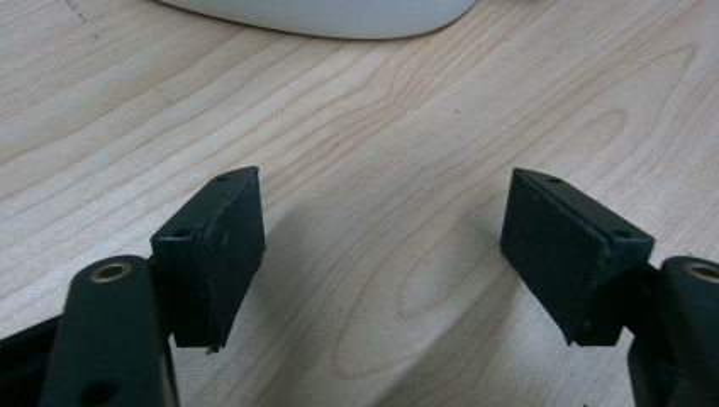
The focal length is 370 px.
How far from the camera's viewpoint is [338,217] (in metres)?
0.11

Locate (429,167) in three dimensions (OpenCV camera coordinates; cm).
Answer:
(2.3, -1.2, 11.8)

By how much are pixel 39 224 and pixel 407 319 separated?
110 millimetres

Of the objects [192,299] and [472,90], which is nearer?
[192,299]

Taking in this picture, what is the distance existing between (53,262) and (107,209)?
0.02m

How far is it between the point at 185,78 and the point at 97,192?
4.9 centimetres

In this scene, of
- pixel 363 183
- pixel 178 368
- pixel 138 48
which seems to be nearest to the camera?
pixel 178 368

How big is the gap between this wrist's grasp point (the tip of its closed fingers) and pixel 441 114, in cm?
4.1

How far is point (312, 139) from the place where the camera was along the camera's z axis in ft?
0.40

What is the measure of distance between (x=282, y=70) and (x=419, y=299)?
0.09 meters

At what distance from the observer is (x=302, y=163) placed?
0.388 feet

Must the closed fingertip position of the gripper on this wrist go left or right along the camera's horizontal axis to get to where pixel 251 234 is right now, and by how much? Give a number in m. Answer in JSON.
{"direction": "left", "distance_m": 0.036}

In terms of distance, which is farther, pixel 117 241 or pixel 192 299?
pixel 117 241

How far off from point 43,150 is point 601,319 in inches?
6.35

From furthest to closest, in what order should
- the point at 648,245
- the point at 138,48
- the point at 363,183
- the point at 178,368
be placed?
the point at 138,48
the point at 363,183
the point at 178,368
the point at 648,245

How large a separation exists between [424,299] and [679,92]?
12.4cm

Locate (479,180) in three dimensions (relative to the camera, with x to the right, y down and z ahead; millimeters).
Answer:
(38, -7, 117)

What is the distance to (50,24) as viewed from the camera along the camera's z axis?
0.468ft

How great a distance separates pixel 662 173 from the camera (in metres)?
0.12

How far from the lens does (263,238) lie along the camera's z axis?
0.10 meters

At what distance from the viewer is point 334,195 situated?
114 millimetres

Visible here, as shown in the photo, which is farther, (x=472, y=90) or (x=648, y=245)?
(x=472, y=90)

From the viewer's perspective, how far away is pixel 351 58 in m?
0.14

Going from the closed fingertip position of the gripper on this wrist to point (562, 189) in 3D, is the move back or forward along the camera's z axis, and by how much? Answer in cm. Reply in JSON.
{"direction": "back", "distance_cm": 3.0}

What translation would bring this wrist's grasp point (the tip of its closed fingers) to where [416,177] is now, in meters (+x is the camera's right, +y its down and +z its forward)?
(0.008, -0.010, 0.005)

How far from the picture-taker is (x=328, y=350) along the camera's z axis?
9.4 cm

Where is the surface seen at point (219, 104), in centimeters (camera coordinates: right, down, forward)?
(-4.9, -3.5, 12.8)
